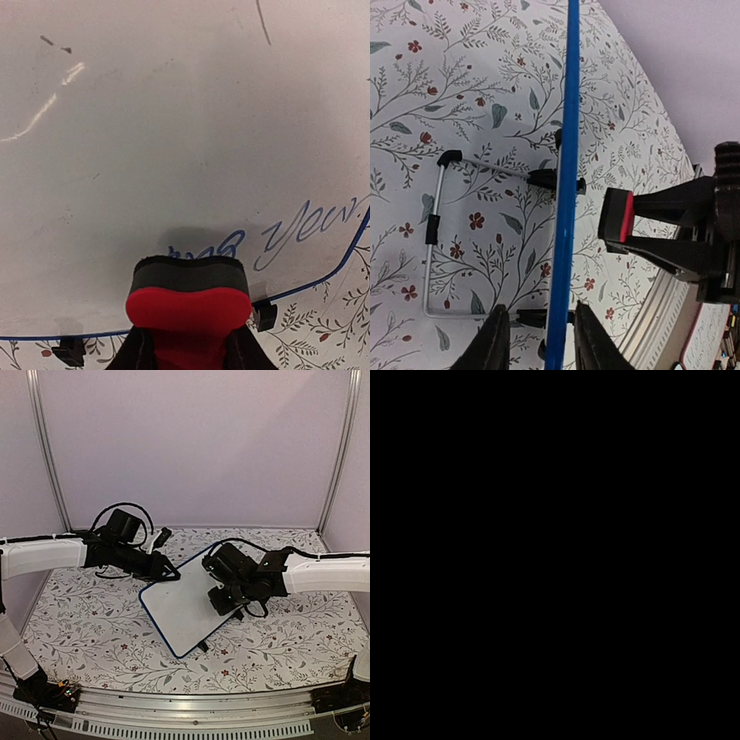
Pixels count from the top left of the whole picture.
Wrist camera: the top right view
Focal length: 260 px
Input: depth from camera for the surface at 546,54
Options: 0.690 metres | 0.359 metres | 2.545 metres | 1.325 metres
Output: 0.359 metres
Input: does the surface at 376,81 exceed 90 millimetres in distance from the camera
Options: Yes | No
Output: Yes
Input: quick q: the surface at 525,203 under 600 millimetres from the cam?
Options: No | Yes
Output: Yes
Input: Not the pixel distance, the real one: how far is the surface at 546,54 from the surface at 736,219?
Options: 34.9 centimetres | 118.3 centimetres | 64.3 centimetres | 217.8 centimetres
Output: 34.9 centimetres
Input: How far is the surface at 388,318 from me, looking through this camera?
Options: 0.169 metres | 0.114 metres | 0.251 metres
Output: 0.169 metres
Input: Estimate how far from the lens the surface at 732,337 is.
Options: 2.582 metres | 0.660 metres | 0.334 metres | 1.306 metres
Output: 0.660 metres
